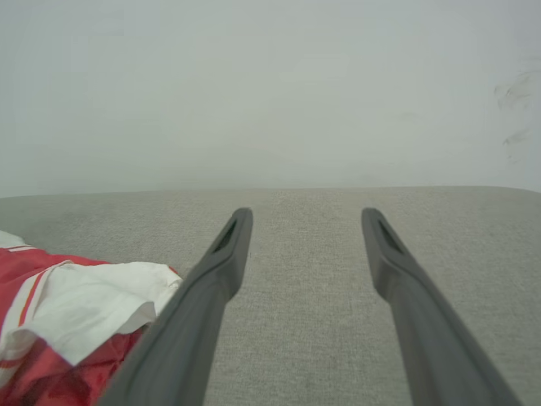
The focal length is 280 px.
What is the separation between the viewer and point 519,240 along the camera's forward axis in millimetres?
261

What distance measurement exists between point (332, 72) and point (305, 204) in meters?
0.281

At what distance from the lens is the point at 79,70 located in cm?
59.1

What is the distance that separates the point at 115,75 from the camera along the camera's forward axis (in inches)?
22.85

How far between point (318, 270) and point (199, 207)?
0.701 feet

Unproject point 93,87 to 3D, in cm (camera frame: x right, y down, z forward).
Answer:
(-36.5, -24.0, 60.2)

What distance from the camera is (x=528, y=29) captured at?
0.401m

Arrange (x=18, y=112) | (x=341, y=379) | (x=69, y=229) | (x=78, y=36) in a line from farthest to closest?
(x=18, y=112)
(x=78, y=36)
(x=69, y=229)
(x=341, y=379)

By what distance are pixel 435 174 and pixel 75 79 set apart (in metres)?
0.782

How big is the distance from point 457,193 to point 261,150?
381 mm

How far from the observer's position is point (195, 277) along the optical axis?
0.262ft

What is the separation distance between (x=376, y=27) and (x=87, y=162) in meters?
0.696

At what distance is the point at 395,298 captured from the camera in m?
0.074

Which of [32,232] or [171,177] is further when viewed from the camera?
[171,177]

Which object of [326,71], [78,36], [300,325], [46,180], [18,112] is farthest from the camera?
[46,180]

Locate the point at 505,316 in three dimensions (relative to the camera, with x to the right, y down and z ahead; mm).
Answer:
(182, 89, 190)

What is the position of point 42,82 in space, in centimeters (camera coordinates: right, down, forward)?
(-48.5, -25.7, 62.0)

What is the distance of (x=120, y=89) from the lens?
23.35 inches

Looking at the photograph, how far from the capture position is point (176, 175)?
66.6cm

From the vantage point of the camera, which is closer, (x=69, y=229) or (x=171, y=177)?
(x=69, y=229)

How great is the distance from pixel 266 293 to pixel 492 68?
0.551m

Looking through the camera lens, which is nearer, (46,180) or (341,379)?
(341,379)

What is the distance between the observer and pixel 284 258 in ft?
0.912
